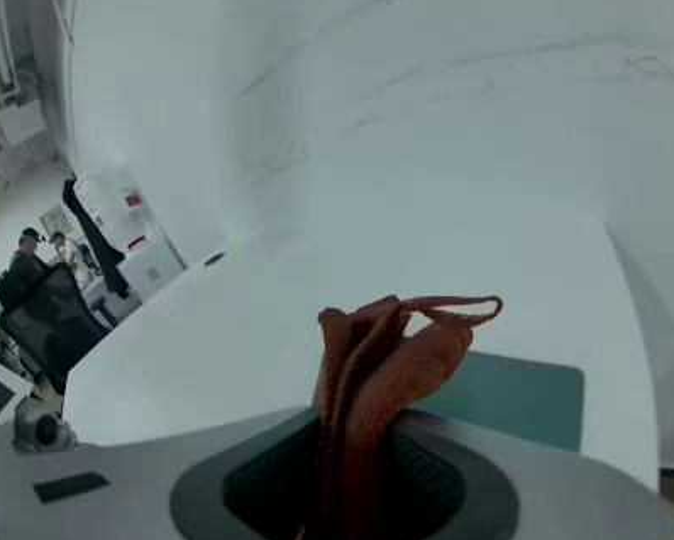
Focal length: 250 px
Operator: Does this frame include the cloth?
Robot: Yes
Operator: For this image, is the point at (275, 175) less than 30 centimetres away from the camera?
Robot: No
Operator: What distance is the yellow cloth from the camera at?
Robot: I don't see a yellow cloth.
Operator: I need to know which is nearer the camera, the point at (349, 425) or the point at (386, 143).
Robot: The point at (349, 425)
